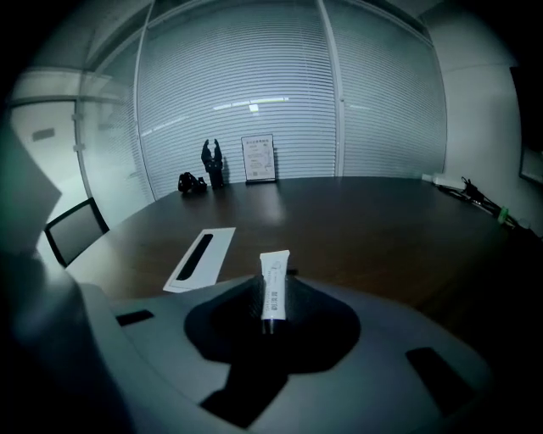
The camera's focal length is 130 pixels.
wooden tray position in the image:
not visible
small tube (x, y):
(273, 284)
camera range to pixel (335, 271) (cm):
15.7
